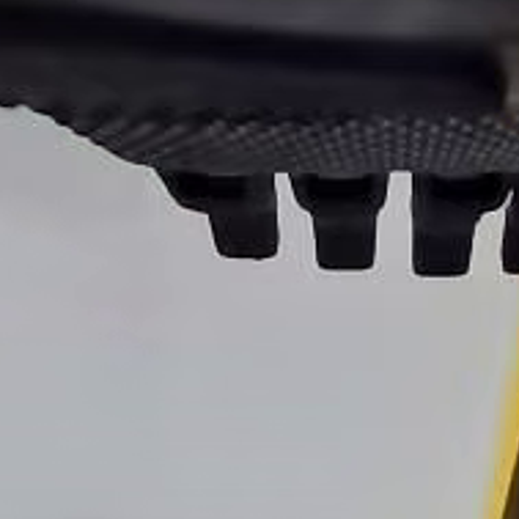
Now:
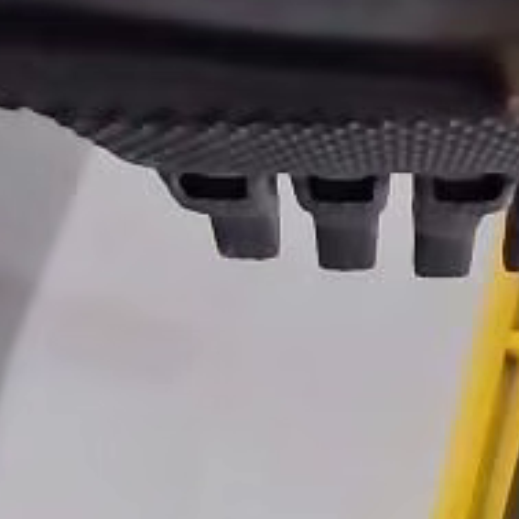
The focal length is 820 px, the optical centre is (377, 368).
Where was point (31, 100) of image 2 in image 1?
on the gripper
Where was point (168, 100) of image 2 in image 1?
on the gripper
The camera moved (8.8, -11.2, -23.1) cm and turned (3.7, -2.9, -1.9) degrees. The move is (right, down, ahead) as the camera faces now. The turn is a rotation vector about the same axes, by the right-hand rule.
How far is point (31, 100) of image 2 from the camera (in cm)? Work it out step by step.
In image 1: it moves with the camera, so can't triangulate
Estimated depth ≈ 6.4 cm
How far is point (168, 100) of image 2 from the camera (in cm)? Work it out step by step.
In image 1: it moves with the camera, so can't triangulate
Estimated depth ≈ 6.3 cm
